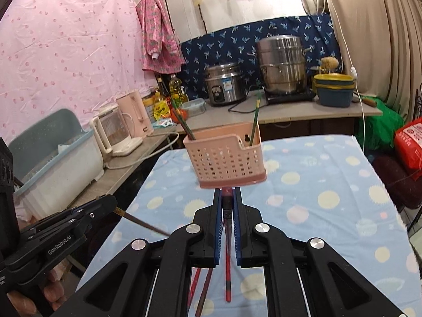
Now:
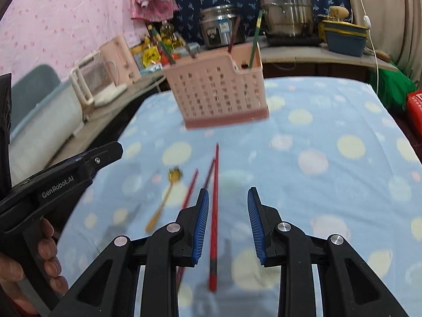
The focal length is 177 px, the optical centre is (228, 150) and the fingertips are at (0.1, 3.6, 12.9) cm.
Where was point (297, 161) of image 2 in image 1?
[286, 214]
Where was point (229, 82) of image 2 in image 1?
[236, 156]
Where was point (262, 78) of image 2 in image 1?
[261, 147]
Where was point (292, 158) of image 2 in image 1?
[282, 212]
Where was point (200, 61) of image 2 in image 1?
[213, 140]
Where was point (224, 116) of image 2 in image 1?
[232, 179]
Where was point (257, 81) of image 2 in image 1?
[257, 155]
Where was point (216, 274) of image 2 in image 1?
[230, 290]
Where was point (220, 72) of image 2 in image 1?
[229, 149]
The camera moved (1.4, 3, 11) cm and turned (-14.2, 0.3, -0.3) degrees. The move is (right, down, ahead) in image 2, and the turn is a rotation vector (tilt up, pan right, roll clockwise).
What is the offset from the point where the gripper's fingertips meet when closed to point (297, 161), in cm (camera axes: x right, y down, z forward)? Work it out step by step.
Same point in image 1: (286, 214)
Lens distortion: too large to triangulate
Depth by eye ≈ 25.2 cm
Right of the camera ≈ 10.5 cm
Down from the camera ≈ 1.6 cm
From the fingertips = (right, down, depth) − fingertips = (10.5, 1.6, 25.2) − (0.1, 3.6, 12.9) = (10.4, -2.0, 12.3) cm
If I closed now, would that point be between the fingertips? no
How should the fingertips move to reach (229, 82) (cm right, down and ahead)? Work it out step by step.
Same point in image 1: (236, 156)
Lens distortion: too large to triangulate
Depth by eye ≈ 30.2 cm
Right of the camera ≈ 0.3 cm
Down from the camera ≈ -12.2 cm
From the fingertips = (right, down, depth) − fingertips = (0.3, -12.2, 30.2) − (0.1, 3.6, 12.9) = (0.2, -15.8, 17.3) cm
If I closed now, would that point be between the fingertips? no
